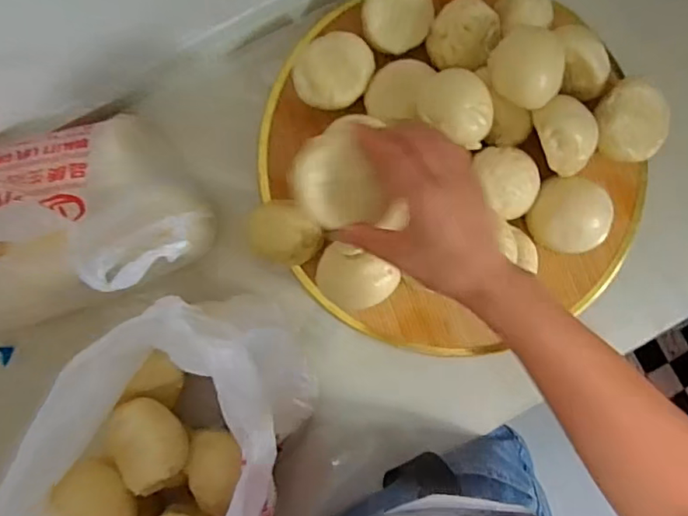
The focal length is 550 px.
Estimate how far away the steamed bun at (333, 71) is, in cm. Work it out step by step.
Endpoints: (290, 71), (375, 71)
Physical size ≈ 8.8 cm
Size in the image = 375 - 290 = 85 px
Depth = focal length * physical size / size in the image = 550 * 8.8 / 85 = 56.9 cm
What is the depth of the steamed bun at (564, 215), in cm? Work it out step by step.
Endpoints: (525, 218), (614, 218)
Physical size ≈ 9.2 cm
Size in the image = 614 - 525 = 89 px
Depth = focal length * physical size / size in the image = 550 * 9.2 / 89 = 56.9 cm
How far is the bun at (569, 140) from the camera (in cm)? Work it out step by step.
Endpoints: (565, 95), (565, 177)
Physical size ≈ 8.1 cm
Size in the image = 177 - 95 = 82 px
Depth = focal length * physical size / size in the image = 550 * 8.1 / 82 = 54.3 cm
